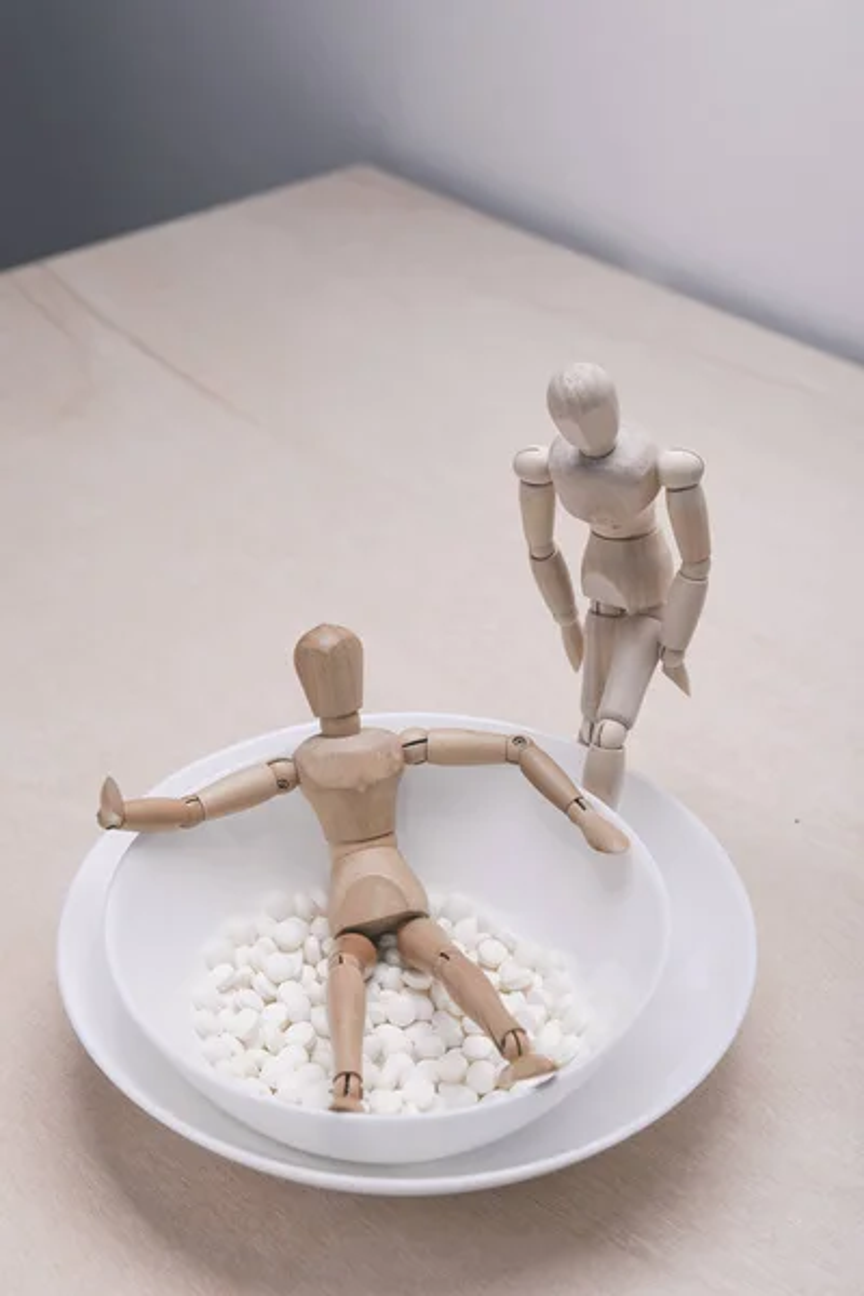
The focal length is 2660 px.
I'm wondering how far the white plate near (571,1124) is from the white ceramic bowl near (448,858). Reply in plain English. Answer: Estimated: 110 mm.
I'm wondering how far the sitting wooden mannequin near (370,843) is from the pile of white pills near (400,1011). Reply in plain English. Answer: Estimated: 55 mm.
Does the width of the white ceramic bowl exceed 100 mm? Answer: yes
